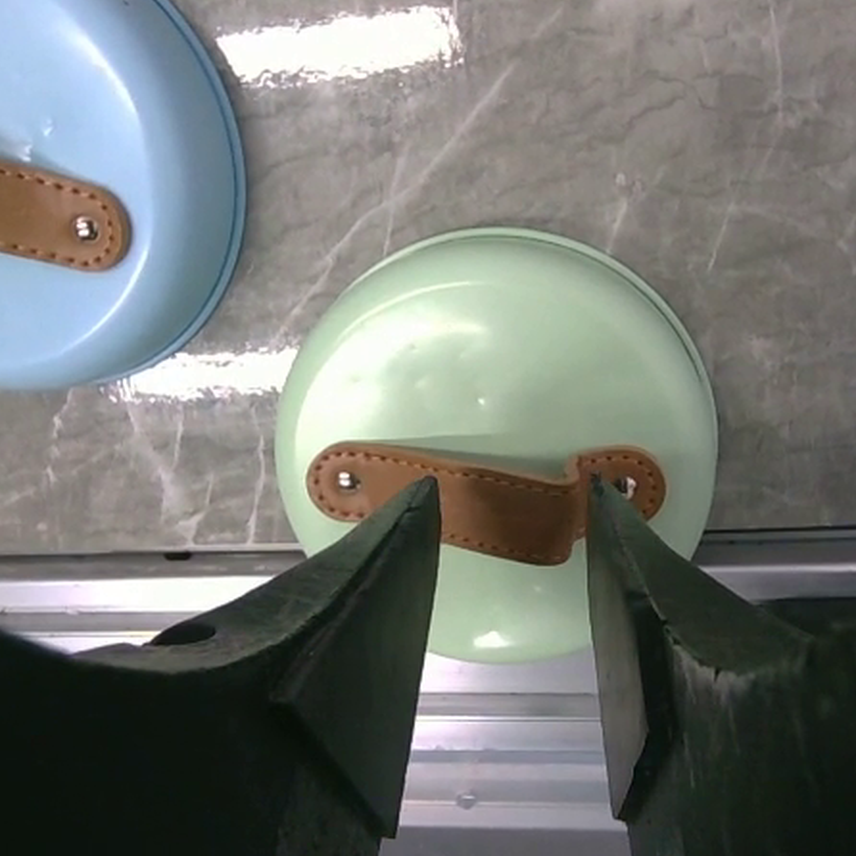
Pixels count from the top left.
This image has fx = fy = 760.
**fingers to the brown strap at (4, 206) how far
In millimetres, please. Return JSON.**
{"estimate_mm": 125}

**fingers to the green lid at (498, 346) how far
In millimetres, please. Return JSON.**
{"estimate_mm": 33}

